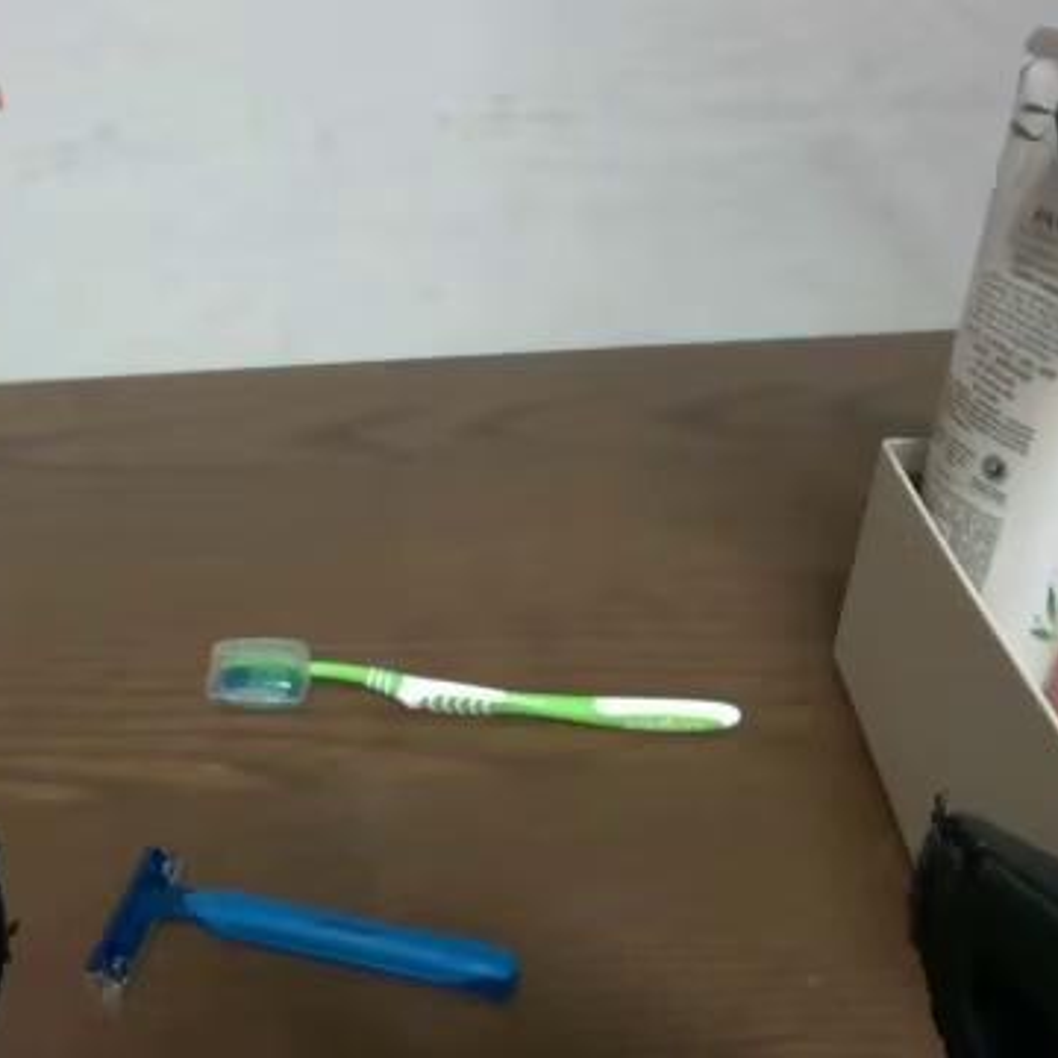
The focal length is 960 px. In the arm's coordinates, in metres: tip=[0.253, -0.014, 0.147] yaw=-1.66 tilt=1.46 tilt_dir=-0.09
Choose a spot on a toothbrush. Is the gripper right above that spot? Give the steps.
Toothbrush: at (265, 671)
Going straight down, the gripper lands: below the picture
Gap right in the picture ≈ -0.064 m
Gap up in the picture ≈ 0.201 m
Picture right, in the arm's axes = (cos(yaw), sin(yaw)) = (cos(-1.66), sin(-1.66)) = (-0.089, -0.996)
Picture up, in the arm's axes = (-sin(yaw), cos(yaw)) = (0.996, -0.089)
Move = gap right × picture right + gap up × picture up = -0.064 × (-0.089, -0.996) + 0.201 × (0.996, -0.089) = (0.206, 0.046) m
New position = tip + move = (0.253, -0.014) + (0.206, 0.046) = (0.459, 0.032) m
Length of the move = √(0.206² + 0.046²) = 0.211 m
Lined up (within 0.02 m)? 0.211 ≥ 0.02, so no
